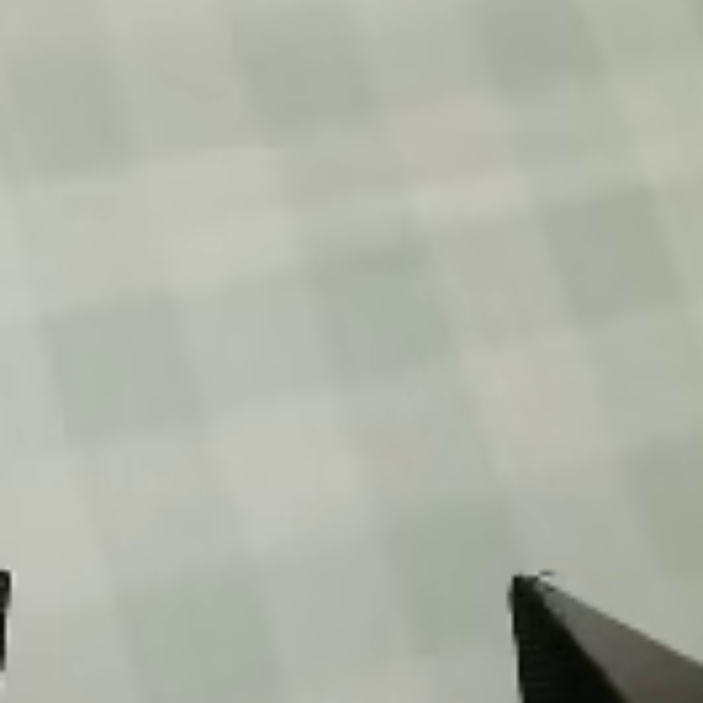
the spot at [473, 171] or the spot at [309, 652] nearer camera: spot at [309, 652]
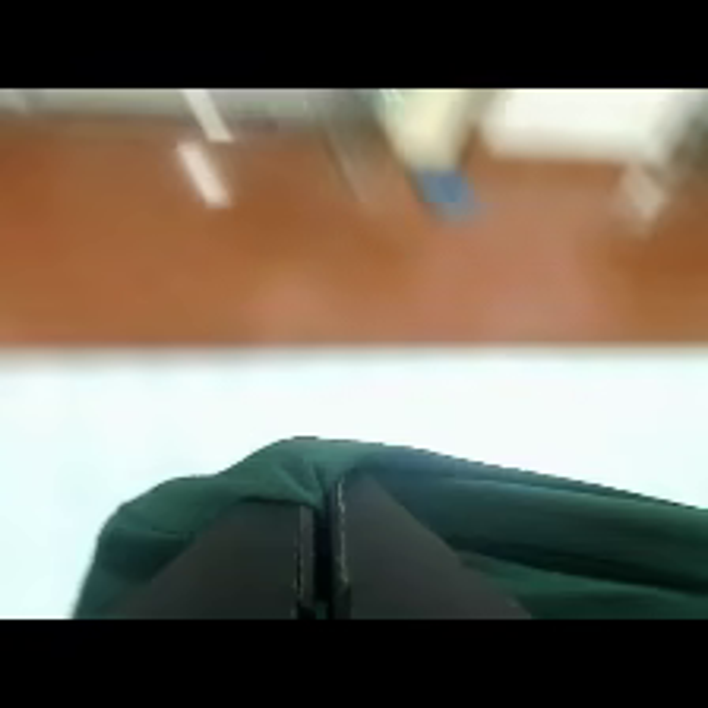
the spot at [99, 399] or the spot at [595, 437] nearer camera: spot at [99, 399]
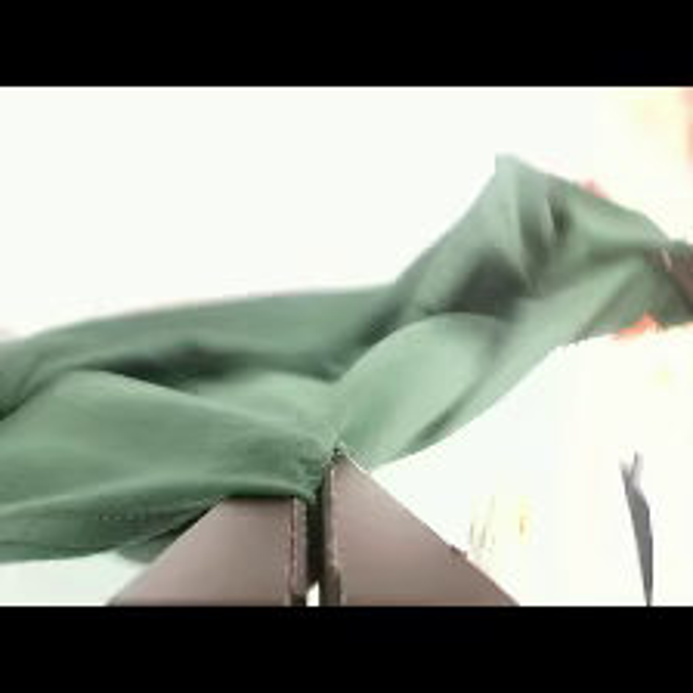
the spot at [162, 224] or the spot at [292, 159] nearer camera: spot at [162, 224]
